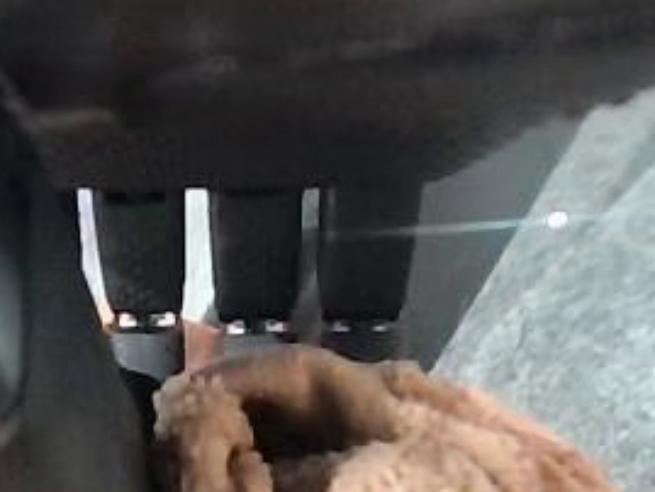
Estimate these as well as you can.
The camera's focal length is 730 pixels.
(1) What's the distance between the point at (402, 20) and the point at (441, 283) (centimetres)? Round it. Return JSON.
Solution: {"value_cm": 12}
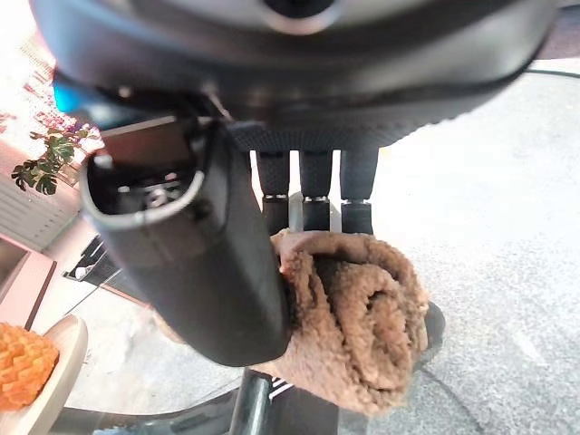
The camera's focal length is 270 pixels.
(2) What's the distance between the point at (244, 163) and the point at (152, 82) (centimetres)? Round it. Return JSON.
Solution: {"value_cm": 3}
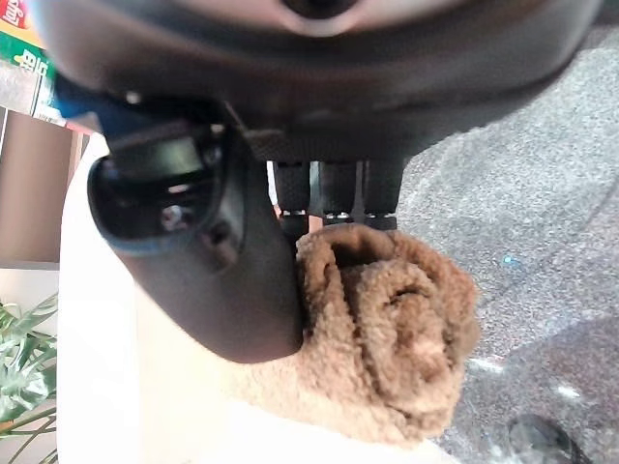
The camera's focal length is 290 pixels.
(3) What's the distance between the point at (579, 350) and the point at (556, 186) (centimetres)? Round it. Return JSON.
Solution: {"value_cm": 21}
